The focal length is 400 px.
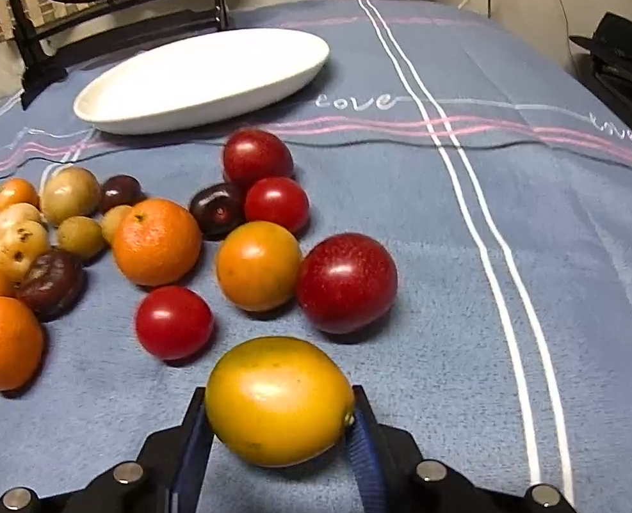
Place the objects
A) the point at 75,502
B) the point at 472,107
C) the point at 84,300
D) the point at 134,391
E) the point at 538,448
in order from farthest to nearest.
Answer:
the point at 472,107
the point at 84,300
the point at 134,391
the point at 538,448
the point at 75,502

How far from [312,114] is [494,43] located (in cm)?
32.2

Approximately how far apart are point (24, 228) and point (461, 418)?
0.245 meters

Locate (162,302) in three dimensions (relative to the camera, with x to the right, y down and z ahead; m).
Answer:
(-0.060, 0.017, 0.145)

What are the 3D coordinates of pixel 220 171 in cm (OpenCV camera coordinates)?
(-6.2, -5.7, 25.2)

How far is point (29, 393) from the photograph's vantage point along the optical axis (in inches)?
5.54

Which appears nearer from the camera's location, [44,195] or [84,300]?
[84,300]

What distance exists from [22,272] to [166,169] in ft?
0.407

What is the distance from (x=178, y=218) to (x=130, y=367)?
0.237 feet

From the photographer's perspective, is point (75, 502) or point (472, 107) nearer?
point (75, 502)

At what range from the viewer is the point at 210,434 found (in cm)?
10.1

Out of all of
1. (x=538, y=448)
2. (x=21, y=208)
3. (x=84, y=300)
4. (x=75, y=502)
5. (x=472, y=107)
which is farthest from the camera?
(x=472, y=107)

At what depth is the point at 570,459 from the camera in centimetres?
10.9

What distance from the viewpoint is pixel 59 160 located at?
29.4cm

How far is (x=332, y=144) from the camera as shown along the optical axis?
263mm

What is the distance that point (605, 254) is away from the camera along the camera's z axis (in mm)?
177

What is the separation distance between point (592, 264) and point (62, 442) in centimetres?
26.8

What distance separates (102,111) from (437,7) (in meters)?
0.557

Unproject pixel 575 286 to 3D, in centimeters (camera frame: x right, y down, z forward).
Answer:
(12.9, 1.1, 16.5)

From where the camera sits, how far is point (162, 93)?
369 millimetres

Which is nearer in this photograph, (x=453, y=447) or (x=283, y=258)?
(x=453, y=447)

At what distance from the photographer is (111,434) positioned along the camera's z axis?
12.8 cm

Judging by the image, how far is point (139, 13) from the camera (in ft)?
3.324
